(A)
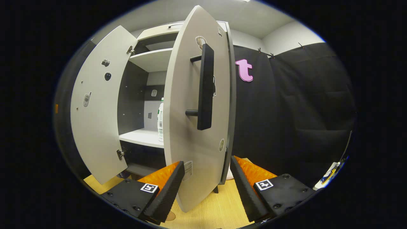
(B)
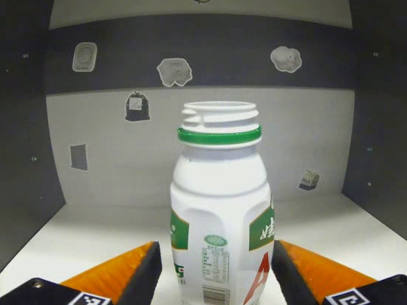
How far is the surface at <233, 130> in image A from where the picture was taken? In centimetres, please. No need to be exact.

About 37 centimetres.

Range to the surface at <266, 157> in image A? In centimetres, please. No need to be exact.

Close to 92 centimetres.

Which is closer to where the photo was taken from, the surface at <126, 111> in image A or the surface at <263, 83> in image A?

The surface at <126, 111> in image A is in front.

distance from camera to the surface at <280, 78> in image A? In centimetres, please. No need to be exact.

The surface at <280, 78> in image A sits about 83 centimetres away.

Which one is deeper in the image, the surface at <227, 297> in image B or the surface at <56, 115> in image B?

The more distant is the surface at <56, 115> in image B.

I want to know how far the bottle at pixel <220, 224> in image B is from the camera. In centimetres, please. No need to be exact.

About 10 centimetres.

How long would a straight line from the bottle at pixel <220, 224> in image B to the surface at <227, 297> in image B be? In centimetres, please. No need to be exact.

approx 6 centimetres

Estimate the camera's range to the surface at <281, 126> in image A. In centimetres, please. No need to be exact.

About 84 centimetres from the camera.

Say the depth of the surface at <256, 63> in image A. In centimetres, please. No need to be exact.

Close to 89 centimetres.

